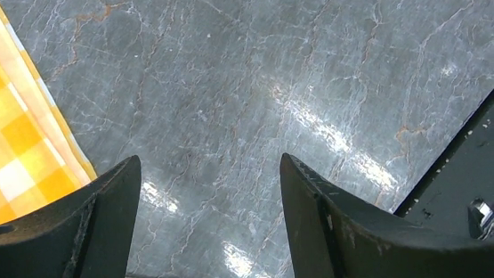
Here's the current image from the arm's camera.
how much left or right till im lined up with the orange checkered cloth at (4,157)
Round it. 17cm to the left
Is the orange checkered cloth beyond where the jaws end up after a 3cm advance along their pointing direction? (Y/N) Y
